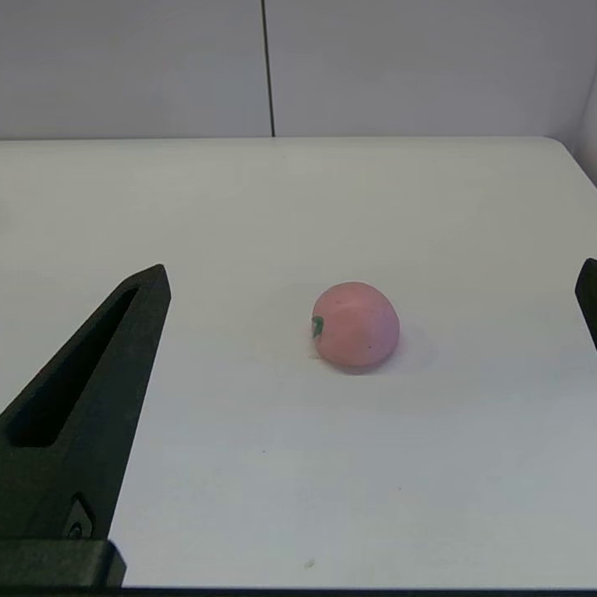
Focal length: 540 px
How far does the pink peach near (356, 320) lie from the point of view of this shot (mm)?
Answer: Roughly 344mm.
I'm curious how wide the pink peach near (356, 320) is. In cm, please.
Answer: It measures about 5.8cm.
